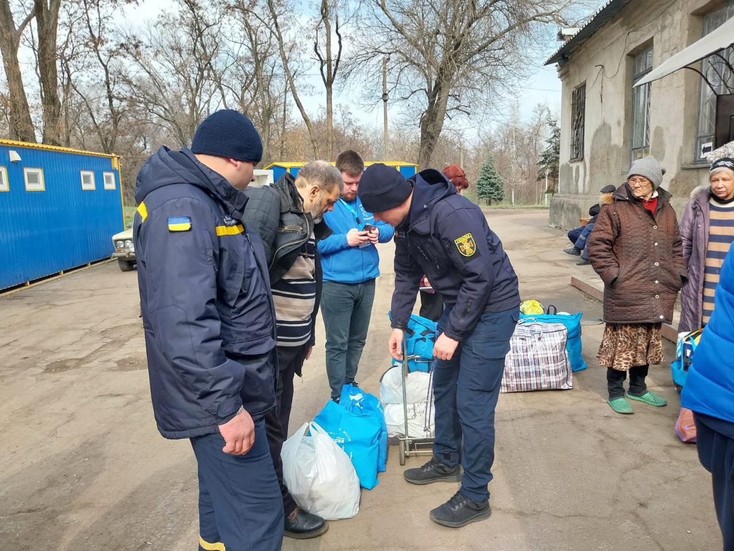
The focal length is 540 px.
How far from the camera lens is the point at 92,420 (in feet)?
14.2

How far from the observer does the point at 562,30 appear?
46.1 ft

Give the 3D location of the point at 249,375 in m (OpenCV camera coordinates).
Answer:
(-0.40, 0.34, 1.87)

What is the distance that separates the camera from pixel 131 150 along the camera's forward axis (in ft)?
134

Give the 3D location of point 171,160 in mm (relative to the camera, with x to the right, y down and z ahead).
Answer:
(-645, -380, 1791)

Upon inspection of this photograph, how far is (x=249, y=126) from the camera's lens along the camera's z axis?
190 centimetres

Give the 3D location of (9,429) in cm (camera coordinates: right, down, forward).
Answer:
(-278, 119, 421)

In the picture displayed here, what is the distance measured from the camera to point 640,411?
4031 millimetres

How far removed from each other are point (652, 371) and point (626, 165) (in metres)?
7.53

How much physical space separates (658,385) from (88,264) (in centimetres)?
1318

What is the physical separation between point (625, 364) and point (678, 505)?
1.31 metres

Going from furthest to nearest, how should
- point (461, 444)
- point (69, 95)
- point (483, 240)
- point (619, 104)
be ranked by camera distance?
point (69, 95) → point (619, 104) → point (461, 444) → point (483, 240)

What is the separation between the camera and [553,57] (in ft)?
49.8

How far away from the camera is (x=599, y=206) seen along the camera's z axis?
9.59 m

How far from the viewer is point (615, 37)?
11.2 m

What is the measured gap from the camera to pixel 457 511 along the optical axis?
2.78m

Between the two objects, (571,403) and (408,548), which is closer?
(408,548)

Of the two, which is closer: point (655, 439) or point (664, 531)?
point (664, 531)

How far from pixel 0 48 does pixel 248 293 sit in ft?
59.5

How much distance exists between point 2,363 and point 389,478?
4917 millimetres

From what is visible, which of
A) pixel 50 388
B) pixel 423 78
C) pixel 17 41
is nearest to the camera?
pixel 50 388

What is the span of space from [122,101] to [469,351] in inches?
1318

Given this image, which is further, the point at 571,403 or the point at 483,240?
the point at 571,403
